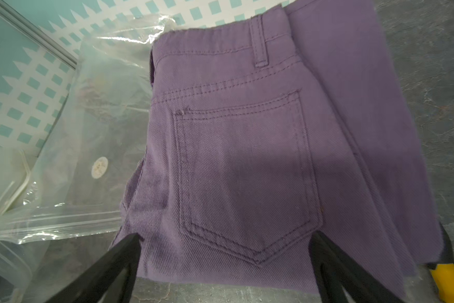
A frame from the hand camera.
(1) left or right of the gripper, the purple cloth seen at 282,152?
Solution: Right.
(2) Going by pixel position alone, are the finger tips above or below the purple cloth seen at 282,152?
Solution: Below.
